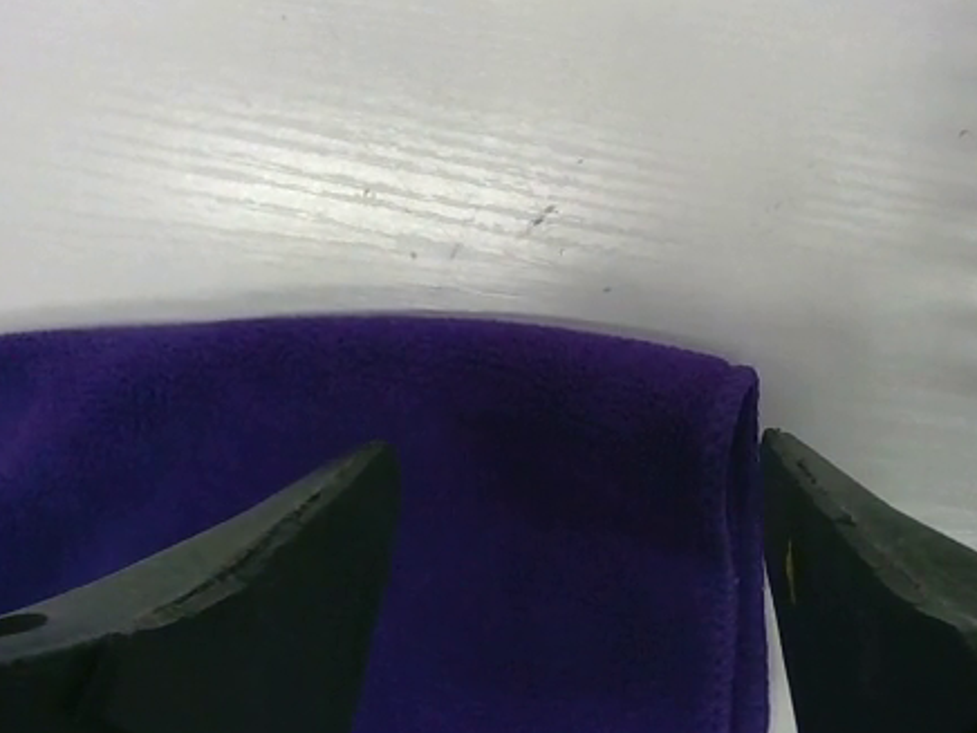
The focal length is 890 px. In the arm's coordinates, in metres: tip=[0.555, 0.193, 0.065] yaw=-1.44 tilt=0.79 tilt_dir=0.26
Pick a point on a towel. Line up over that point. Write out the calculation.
Towel: at (565, 700)
Going straight down, the gripper lands at: (592, 435)
Offset right in the picture ≈ -0.007 m
Offset up in the picture ≈ -0.056 m
Picture right, in the arm's axes = (cos(yaw), sin(yaw)) = (cos(-1.44), sin(-1.44)) = (0.130, -0.991)
Picture up, in the arm's axes = (-sin(yaw), cos(yaw)) = (0.991, 0.130)
Move = offset right · picture right + offset up · picture up = -0.007 · (0.130, -0.991) + (-0.056) · (0.991, 0.130) = (-0.056, 0.000) m
Target = tip + move = (0.555, 0.193) + (-0.056, 0.000) = (0.499, 0.193) m
Distance to move = √((-0.056)² + 0.000²) = 0.056 m
Already lined up (within 0.02 m)? 0.056 ≥ 0.02, so no
